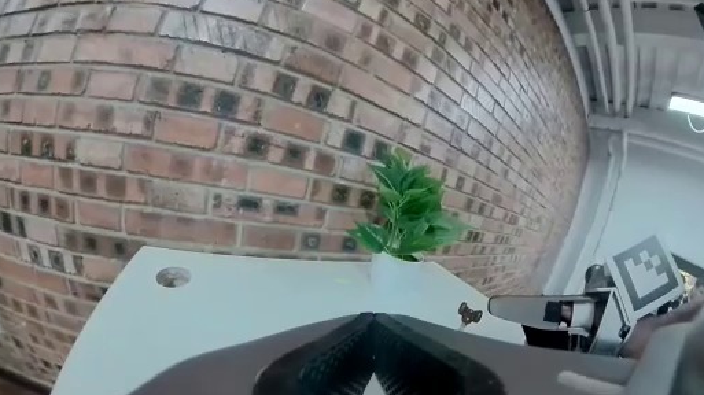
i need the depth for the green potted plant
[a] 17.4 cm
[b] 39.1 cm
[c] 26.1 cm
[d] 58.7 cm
b
